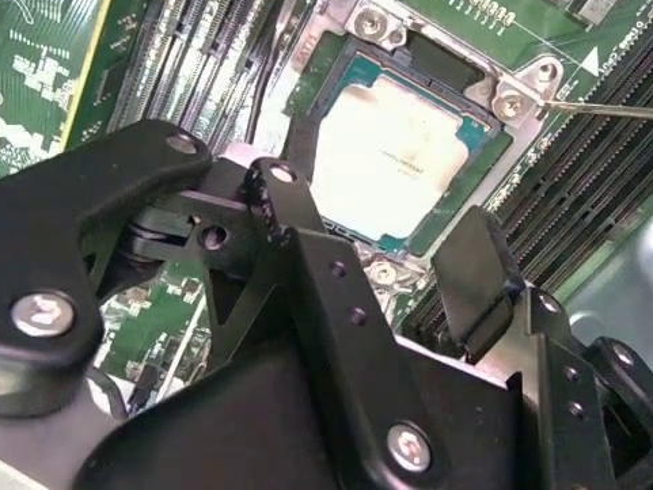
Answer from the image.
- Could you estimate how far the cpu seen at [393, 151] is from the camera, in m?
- 0.159 m
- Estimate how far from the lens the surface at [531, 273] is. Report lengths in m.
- 0.190 m
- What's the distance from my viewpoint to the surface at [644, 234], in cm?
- 17.8 cm
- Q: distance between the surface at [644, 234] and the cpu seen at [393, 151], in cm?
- 9.4 cm
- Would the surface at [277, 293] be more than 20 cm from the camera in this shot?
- no
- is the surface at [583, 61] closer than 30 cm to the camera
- yes
